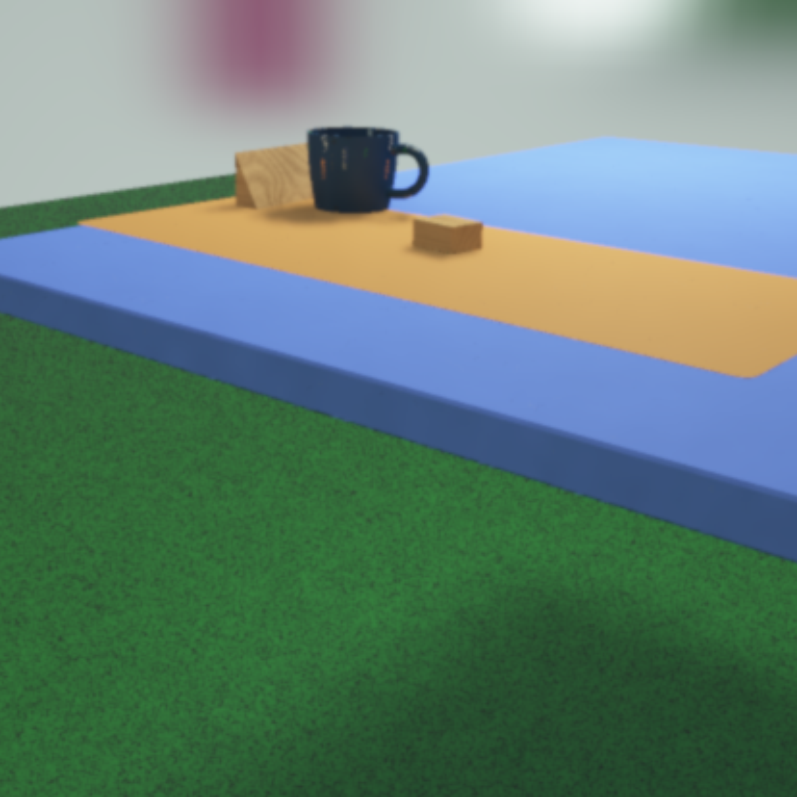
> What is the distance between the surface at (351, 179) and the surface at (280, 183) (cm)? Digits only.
9.4
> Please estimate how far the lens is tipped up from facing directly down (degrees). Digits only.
70
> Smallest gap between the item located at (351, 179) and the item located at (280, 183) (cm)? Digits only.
2.2
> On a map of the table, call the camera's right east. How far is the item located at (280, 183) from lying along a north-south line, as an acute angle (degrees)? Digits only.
35
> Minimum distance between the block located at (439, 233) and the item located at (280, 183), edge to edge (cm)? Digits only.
20.7
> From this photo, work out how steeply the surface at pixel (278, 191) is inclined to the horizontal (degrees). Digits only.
62
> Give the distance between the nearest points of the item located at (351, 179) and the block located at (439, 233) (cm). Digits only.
11.0
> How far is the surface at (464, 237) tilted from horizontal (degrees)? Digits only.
90
